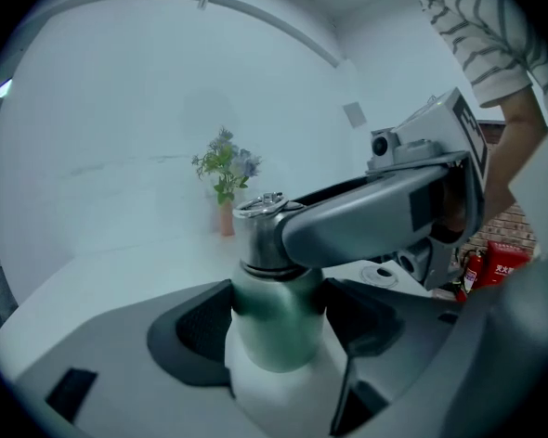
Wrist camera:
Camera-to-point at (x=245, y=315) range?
76mm

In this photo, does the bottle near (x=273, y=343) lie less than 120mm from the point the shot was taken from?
Yep

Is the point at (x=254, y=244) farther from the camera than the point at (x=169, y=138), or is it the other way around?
The point at (x=169, y=138)

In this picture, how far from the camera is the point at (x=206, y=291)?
67mm

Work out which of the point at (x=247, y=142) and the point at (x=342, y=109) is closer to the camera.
The point at (x=247, y=142)

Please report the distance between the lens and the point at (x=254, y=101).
530mm

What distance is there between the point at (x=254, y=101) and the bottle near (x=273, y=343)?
781mm

